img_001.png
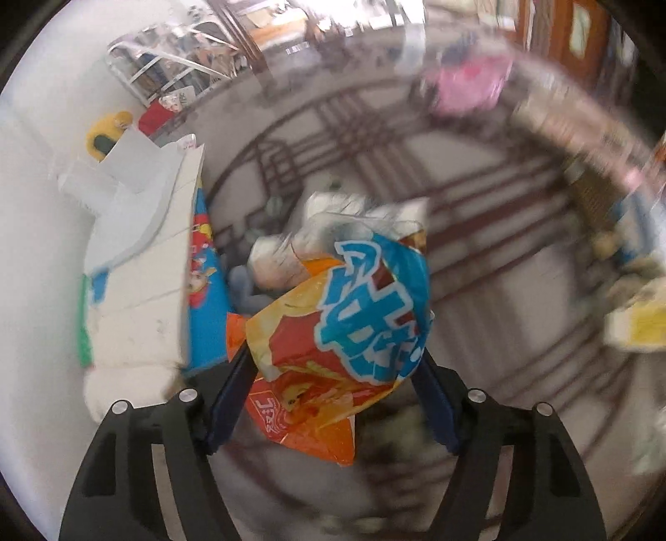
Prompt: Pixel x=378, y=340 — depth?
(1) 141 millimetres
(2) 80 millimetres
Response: 2

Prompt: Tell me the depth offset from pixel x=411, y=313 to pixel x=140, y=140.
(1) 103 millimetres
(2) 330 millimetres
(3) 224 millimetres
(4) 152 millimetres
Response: 1

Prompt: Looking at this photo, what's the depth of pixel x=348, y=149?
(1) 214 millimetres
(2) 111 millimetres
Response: 1

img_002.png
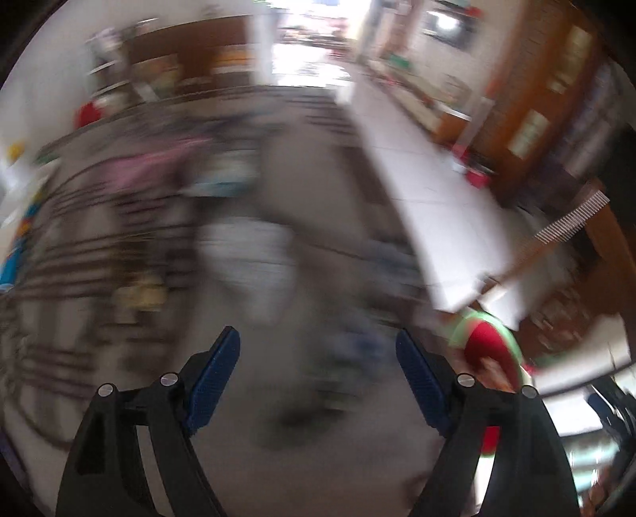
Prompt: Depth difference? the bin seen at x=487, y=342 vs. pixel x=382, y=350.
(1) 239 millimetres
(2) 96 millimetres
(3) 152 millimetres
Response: 3

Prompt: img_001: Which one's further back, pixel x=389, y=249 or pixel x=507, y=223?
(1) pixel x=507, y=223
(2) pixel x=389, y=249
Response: 1

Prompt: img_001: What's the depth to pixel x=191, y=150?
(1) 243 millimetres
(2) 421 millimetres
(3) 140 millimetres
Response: 1

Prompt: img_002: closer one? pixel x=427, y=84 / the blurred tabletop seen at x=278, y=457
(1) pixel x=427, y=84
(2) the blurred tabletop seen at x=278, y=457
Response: 2

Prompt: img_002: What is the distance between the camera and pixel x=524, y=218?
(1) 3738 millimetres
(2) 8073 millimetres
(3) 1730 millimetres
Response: 3

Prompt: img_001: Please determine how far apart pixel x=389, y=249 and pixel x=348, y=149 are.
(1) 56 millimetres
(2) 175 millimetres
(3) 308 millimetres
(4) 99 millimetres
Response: 2

